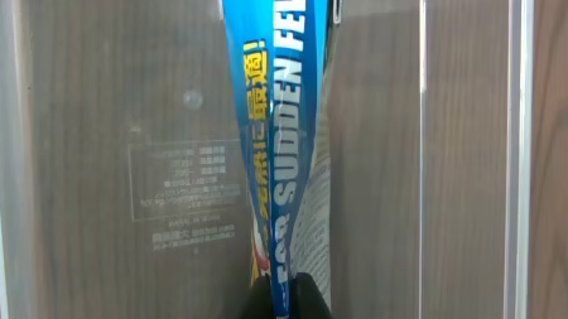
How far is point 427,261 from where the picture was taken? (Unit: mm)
249 mm
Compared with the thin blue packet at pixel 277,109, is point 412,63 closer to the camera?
No
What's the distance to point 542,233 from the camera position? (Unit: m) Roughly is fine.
0.31 m
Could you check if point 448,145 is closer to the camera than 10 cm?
No
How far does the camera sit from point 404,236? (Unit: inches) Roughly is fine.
9 in
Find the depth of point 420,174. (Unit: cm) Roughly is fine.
24 cm
